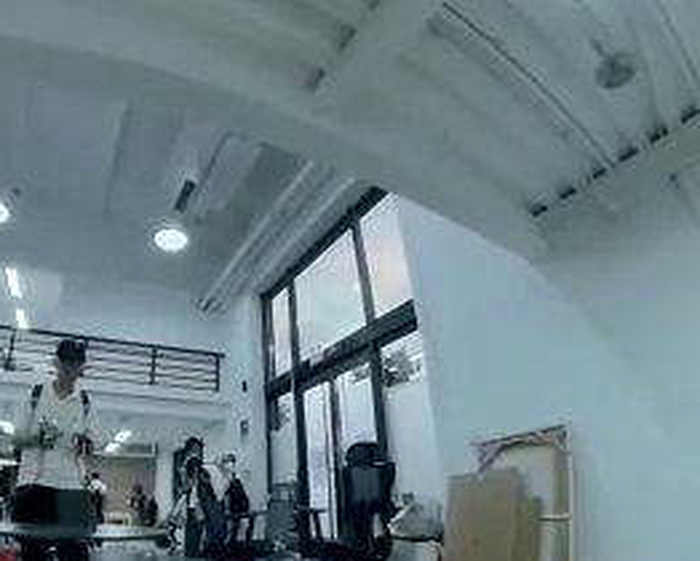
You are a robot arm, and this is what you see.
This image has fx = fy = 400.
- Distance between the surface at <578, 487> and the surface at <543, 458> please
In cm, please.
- 28 cm
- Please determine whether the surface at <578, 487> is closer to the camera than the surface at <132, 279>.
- yes
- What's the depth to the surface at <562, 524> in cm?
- 210 cm
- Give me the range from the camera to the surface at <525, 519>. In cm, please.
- 225 cm
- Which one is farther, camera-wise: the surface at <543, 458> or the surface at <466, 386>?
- the surface at <466, 386>
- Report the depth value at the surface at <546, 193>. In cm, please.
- 280 cm
